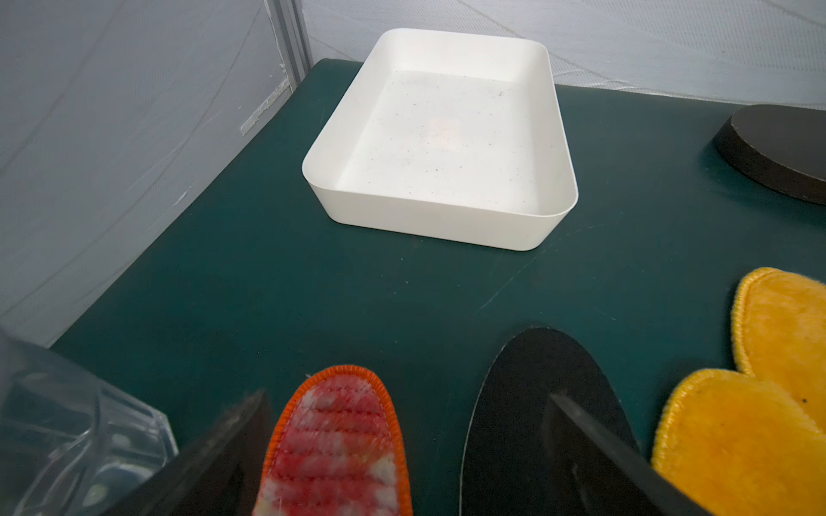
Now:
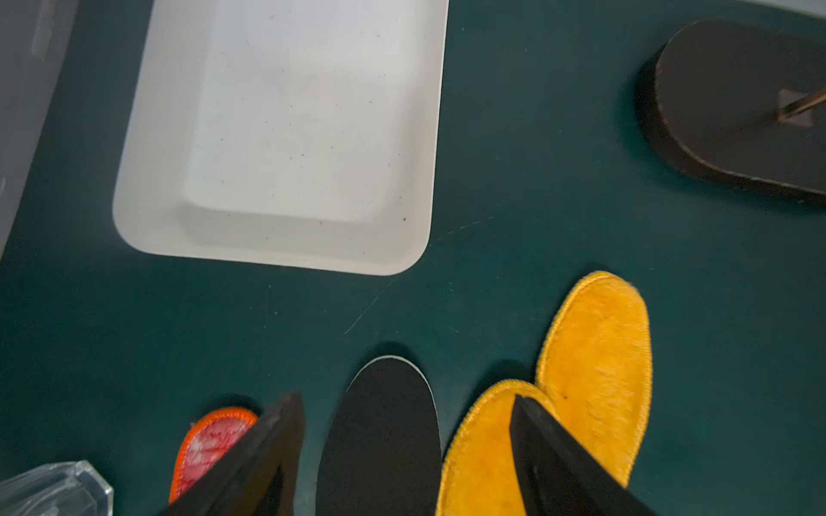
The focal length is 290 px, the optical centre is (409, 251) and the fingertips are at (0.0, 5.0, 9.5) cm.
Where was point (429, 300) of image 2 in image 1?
[571, 285]
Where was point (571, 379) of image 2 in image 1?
[796, 379]
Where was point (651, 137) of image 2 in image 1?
[751, 173]
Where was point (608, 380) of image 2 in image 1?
out of view
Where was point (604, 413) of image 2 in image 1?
out of view
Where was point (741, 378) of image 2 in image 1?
out of view
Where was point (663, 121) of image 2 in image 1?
[761, 155]
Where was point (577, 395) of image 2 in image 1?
[816, 399]
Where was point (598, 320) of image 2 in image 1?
[794, 314]
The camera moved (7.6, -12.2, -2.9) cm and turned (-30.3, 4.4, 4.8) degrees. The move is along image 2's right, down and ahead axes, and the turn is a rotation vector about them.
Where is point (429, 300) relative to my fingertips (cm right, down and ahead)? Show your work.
Match in image 1: (571, 285)
Lens distortion: small
Corrected for the turn = (571, 285) rotated by (30.3, -4.4, -4.8) degrees = (552, 112)
Shift in y = 112 - 300 = -188 px
Pixels from centre = 112 - 251 = -139 px
Depth = (focal length * move down - pixels from centre * move ahead) / shift = (290 * (-12.2) - (-139) * (-2.9)) / (-188) = (-3538 - 403.1) / (-188) = -3941.1 / (-188) = 21.0 cm
Right of the camera: about 1.5 cm
Down from the camera: about 3.4 cm
Offset = (right, down, depth) - fingertips = (1.5, 3.4, 21.0) - (0.0, 5.0, 9.5) = (1.5, -1.6, 11.5) cm
Between the fingers? no
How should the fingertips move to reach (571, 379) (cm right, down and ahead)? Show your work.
Match in image 1: (796, 379)
Lens distortion: small
Corrected for the turn = (796, 379) rotated by (30.3, -4.4, -4.8) degrees = (725, 187)
Shift in y = 187 - 379 = -192 px
Pixels from centre = 187 - 251 = -64 px
Depth = (focal length * move down - pixels from centre * move ahead) / shift = (290 * (-12.2) - (-64) * (-2.9)) / (-192) = (-3538 - 185.6) / (-192) = -3723.6 / (-192) = 19.4 cm
Right of the camera: about 10.9 cm
Down from the camera: about 8.1 cm
Offset = (right, down, depth) - fingertips = (10.9, 8.1, 19.4) - (0.0, 5.0, 9.5) = (10.9, 3.1, 9.9) cm
Between the fingers? no
